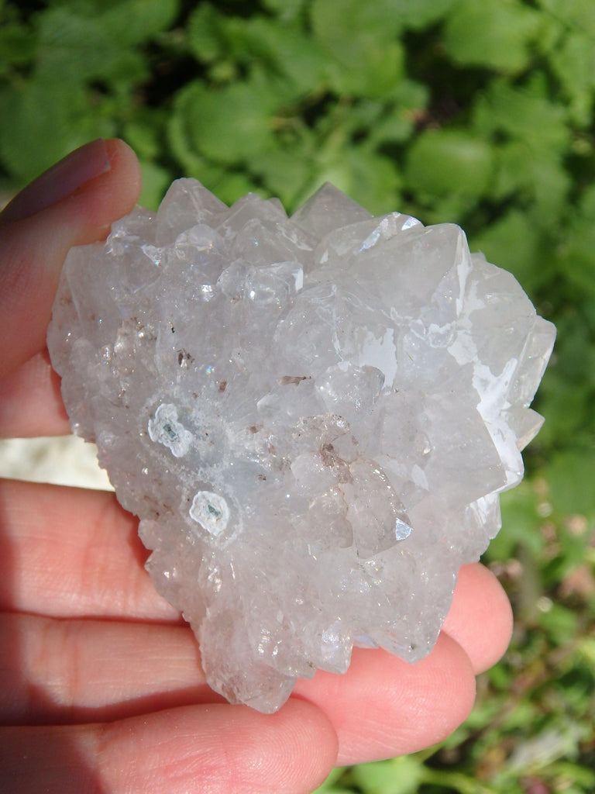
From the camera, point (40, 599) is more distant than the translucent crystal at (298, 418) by 2.2 centimeters.
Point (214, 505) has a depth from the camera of 15.0 centimeters.
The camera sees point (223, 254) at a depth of 15.1 centimeters.
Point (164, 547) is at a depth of 15.7 centimeters.
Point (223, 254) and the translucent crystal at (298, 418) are 2.3 centimeters apart.
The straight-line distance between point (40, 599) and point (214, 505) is 3.5 centimeters.
